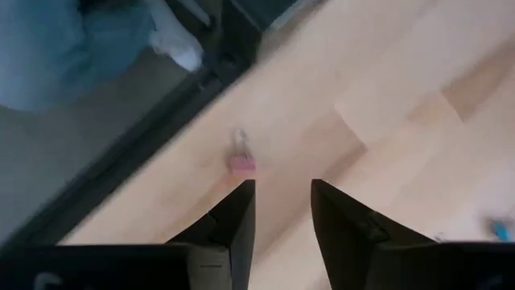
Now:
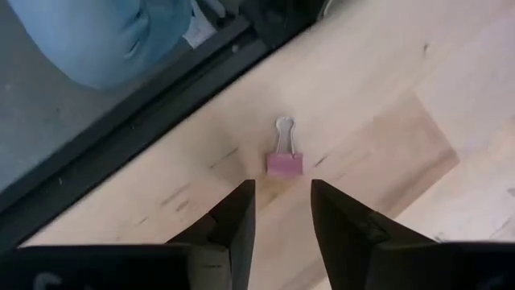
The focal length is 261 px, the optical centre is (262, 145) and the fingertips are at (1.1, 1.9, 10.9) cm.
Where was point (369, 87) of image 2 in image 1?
[301, 105]
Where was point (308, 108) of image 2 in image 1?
[257, 124]
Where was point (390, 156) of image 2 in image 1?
[318, 152]
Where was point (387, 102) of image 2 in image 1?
[314, 115]
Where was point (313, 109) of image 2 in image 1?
[260, 124]
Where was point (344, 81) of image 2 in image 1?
[283, 103]
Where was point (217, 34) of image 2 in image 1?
[187, 78]
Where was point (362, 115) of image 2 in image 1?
[297, 126]
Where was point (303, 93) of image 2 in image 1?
[253, 113]
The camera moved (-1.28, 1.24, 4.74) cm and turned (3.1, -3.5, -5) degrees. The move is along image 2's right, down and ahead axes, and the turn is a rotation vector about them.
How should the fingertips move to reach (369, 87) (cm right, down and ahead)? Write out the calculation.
Match in image 1: (301, 105)
Lens distortion: small
With the camera's turn undone = (301, 105) rotated by (-3.1, 3.5, 5) degrees = (320, 123)
Disparity in x = 320 − 369 = -49 px
Pixels from centre = 320 − 262 = 58 px
Depth = (focal length × move right − pixels from centre × move ahead) / disparity = (261 × (-1.28) − 58 × 4.74) / (-49) = (-334.08 − 274.92) / (-49) = -609 / (-49) = 12.4 cm
Right of the camera = (x − centre x) × depth / focal length = (369 − 262) × 12.4 / 261 = 5.1 cm
Down from the camera = (y − centre y) × depth / focal length = (87 − 145) × 12.4 / 261 = -2.8 cm
From the fingertips = (right, down, depth) − fingertips = (5.1, -2.8, 12.4) − (1.1, 1.9, 10.9) = (4.0, -4.7, 1.5) cm
Would the fingertips close on that exact spot? no
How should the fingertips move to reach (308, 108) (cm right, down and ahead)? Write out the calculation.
Match in image 1: (257, 124)
Lens distortion: small
With the camera's turn undone = (257, 124) rotated by (-3.1, 3.5, 5) degrees = (274, 138)
Disparity in x = 274 − 308 = -34 px
Pixels from centre = 274 − 262 = 12 px
Depth = (focal length × move right − pixels from centre × move ahead) / disparity = (261 × (-1.28) − 12 × 4.74) / (-34) = (-334.08 − 56.88) / (-34) = -390.96 / (-34) = 11.5 cm
Right of the camera = (x − centre x) × depth / focal length = (308 − 262) × 11.5 / 261 = 2.0 cm
Down from the camera = (y − centre y) × depth / focal length = (108 − 145) × 11.5 / 261 = -1.6 cm
From the fingertips = (right, down, depth) − fingertips = (2.0, -1.6, 11.5) − (1.1, 1.9, 10.9) = (0.9, -3.5, 0.6) cm
Would the fingertips close on that exact spot? no
